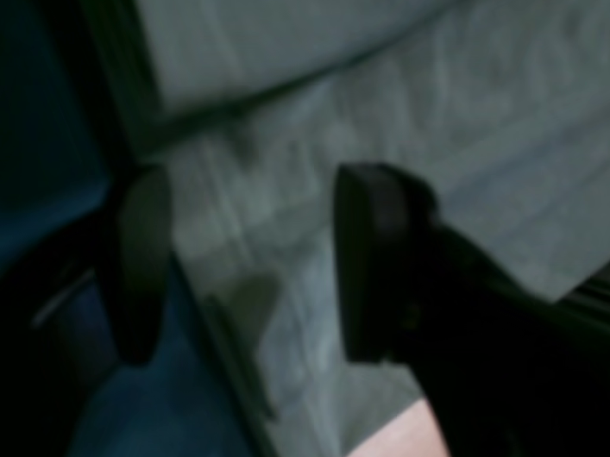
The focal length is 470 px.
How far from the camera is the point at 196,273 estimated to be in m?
0.128

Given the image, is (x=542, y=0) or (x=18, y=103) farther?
(x=542, y=0)

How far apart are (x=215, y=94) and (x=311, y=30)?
3.1 cm

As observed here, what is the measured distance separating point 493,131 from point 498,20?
0.038 m

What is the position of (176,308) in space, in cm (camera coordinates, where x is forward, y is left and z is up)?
(12.9, 3.6, -2.3)

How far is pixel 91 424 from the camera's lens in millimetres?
123

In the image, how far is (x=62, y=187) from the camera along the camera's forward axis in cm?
10.6

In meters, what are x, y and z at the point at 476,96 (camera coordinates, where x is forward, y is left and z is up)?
(0.172, -0.060, 0.047)

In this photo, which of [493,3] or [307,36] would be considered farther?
[493,3]

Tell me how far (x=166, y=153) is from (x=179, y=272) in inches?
1.28

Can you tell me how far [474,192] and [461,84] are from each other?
1.57 inches

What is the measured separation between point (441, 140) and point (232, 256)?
0.279ft

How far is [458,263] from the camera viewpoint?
0.077 metres

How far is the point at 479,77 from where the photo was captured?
0.171 m

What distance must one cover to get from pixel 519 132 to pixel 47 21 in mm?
165

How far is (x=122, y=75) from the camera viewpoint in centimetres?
10.8

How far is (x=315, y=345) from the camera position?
0.153 m

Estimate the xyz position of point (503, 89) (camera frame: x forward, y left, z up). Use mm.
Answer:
(179, -72, 51)

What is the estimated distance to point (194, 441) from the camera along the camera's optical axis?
143mm

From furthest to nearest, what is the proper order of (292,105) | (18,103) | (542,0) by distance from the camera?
(542,0)
(292,105)
(18,103)

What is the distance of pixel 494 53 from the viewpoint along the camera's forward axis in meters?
0.172

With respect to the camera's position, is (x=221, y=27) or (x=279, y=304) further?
(x=279, y=304)

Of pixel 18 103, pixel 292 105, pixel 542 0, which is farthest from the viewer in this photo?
pixel 542 0
